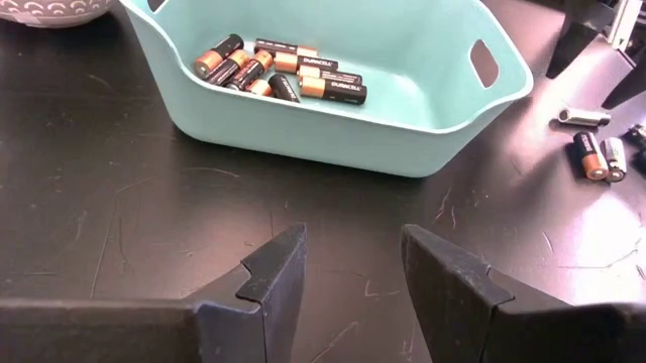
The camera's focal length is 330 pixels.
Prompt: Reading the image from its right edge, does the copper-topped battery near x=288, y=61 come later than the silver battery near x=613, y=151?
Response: Yes.

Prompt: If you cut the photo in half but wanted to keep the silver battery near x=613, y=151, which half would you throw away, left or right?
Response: Left.

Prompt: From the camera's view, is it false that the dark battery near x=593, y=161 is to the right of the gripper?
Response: No.

